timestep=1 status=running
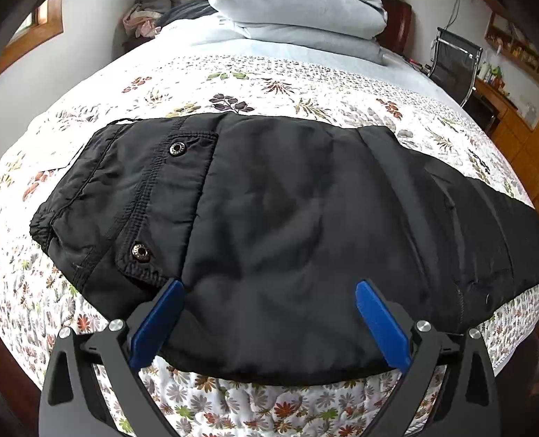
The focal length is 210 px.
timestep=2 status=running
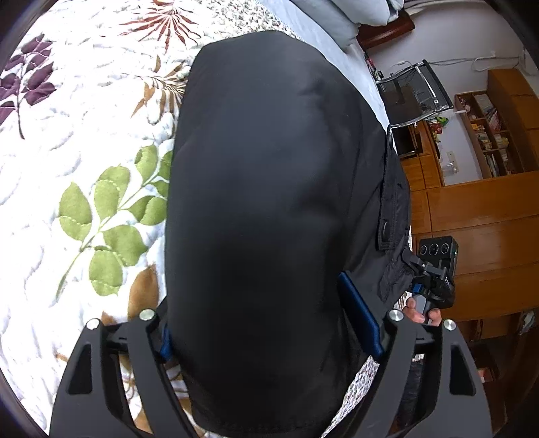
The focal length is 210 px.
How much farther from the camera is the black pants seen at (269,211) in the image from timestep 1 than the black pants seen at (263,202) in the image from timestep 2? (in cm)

6.4

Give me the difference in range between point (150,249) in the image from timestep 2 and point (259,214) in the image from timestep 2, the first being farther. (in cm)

3.1

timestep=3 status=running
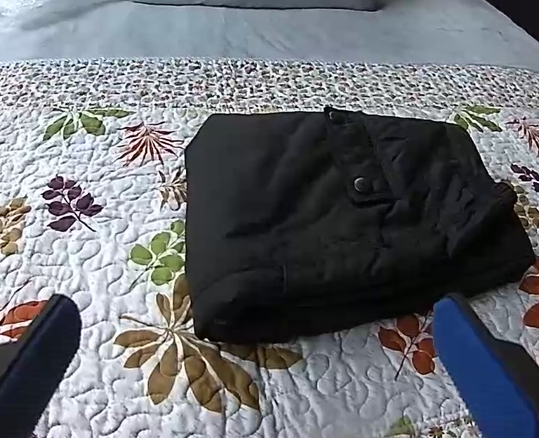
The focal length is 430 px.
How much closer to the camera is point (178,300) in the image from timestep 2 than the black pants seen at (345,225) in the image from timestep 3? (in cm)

29.2

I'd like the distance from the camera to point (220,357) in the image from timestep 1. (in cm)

9.4

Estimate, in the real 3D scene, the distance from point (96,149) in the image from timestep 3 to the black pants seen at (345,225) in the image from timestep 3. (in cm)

34.7

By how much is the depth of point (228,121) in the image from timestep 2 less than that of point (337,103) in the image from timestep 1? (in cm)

29.8

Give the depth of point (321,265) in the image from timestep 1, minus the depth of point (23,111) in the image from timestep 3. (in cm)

-44.0

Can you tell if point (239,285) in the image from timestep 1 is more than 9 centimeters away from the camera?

yep

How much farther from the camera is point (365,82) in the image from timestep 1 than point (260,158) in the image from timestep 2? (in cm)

42.7

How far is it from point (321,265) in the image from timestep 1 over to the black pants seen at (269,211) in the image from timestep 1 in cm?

4.8

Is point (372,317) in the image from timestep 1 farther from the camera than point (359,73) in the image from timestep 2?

nope

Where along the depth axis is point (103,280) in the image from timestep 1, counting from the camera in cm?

9.5

